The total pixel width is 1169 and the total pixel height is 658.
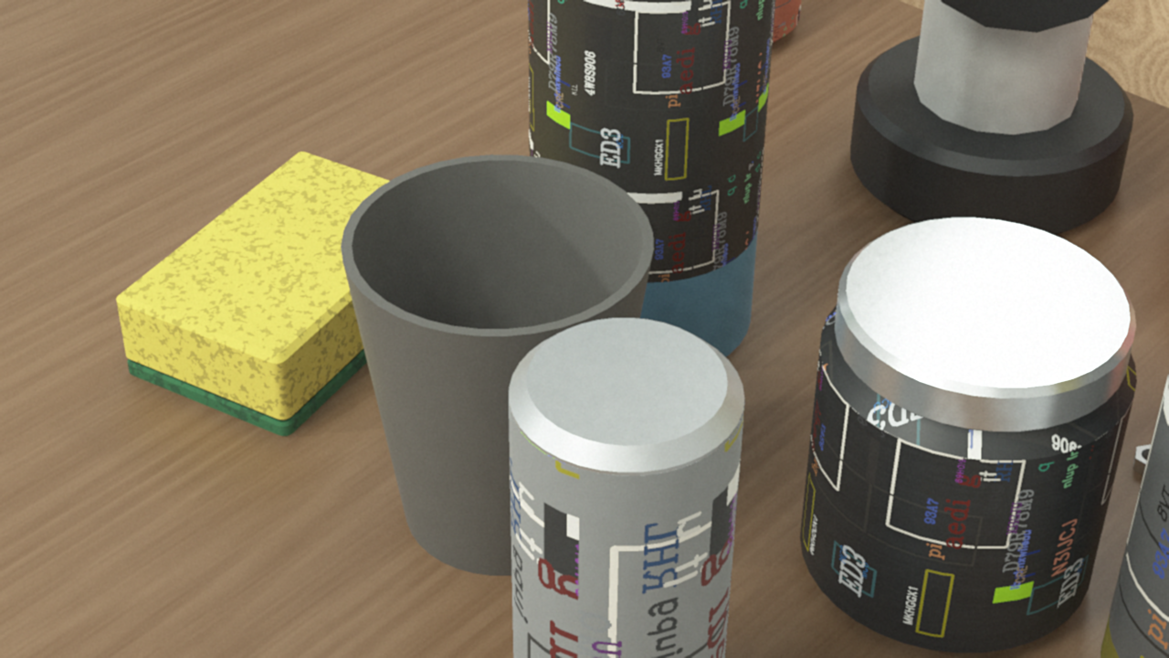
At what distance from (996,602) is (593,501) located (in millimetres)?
159

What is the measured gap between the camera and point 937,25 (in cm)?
69.9

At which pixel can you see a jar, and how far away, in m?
(966, 433), 0.504 m

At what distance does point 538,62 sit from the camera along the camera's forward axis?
0.60 meters

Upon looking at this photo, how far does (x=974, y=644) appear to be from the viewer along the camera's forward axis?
1.788ft

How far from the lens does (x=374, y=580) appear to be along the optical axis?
575 millimetres

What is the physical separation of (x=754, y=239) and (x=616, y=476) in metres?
0.24

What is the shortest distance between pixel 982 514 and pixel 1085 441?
3.3cm

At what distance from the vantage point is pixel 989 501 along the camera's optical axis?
511 mm

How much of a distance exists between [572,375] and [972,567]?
14.8 centimetres

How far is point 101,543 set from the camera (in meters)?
0.59

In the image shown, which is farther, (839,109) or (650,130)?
(839,109)

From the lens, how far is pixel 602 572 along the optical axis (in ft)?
1.44

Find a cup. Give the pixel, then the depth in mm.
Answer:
(479, 275), 589 mm

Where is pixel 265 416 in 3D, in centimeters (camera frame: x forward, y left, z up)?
(62.4, 10.1, -2.8)

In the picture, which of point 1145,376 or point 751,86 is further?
point 1145,376

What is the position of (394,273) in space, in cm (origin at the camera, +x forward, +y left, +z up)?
(57.0, 5.5, 1.6)

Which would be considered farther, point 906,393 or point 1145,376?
point 1145,376

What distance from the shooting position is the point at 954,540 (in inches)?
20.53
